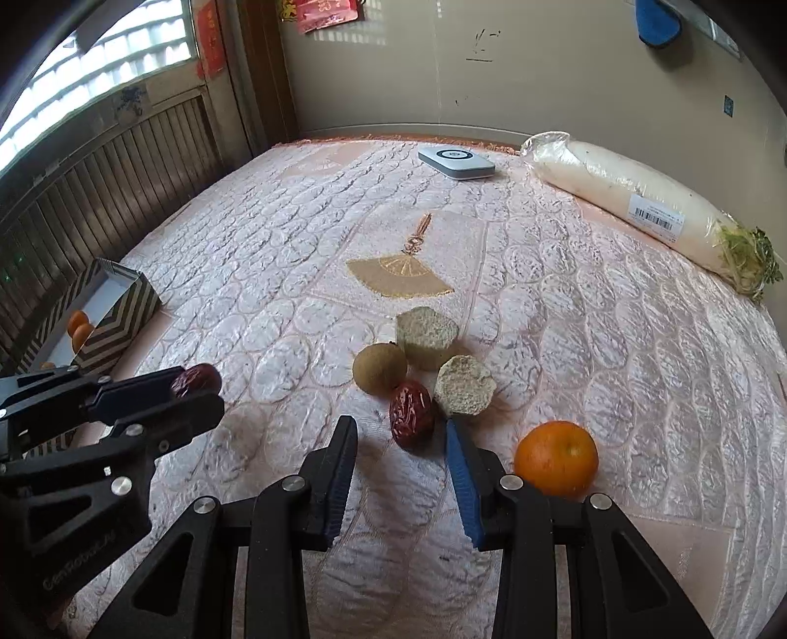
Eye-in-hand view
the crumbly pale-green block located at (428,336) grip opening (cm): 2.9
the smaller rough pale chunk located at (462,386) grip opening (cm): 2.6
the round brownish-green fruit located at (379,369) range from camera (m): 0.126
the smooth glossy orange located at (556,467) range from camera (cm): 8.9
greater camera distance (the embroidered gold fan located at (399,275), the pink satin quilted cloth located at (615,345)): embroidered gold fan
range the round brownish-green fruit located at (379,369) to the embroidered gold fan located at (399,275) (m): 0.086
